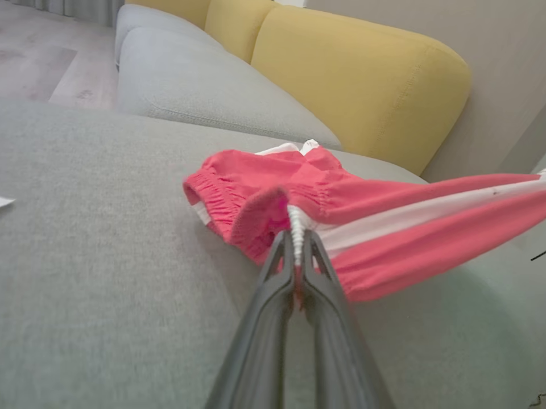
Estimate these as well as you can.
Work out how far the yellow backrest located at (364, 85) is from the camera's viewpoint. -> 825 millimeters
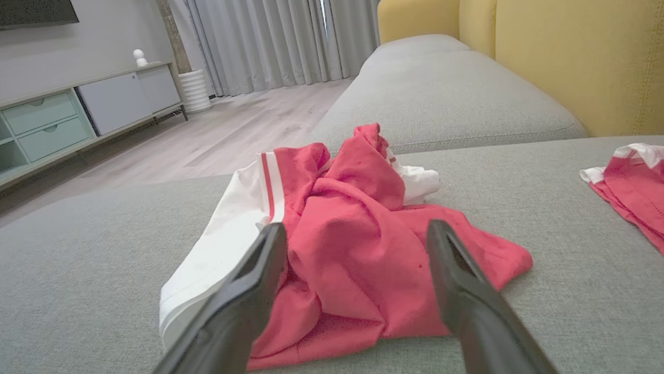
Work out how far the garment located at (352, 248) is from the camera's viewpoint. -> 202 millimeters
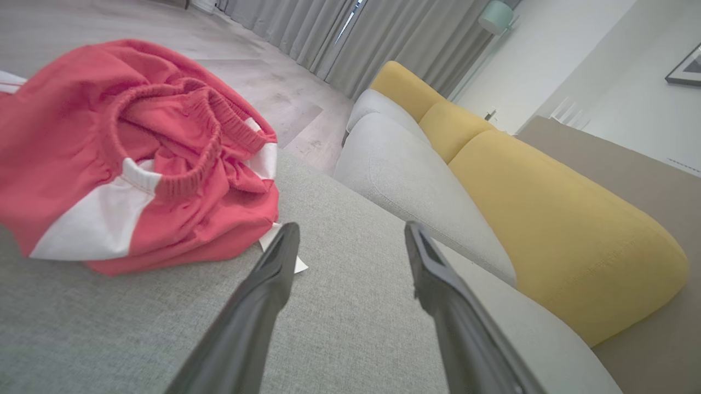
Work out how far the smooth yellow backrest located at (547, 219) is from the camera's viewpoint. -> 849 millimeters
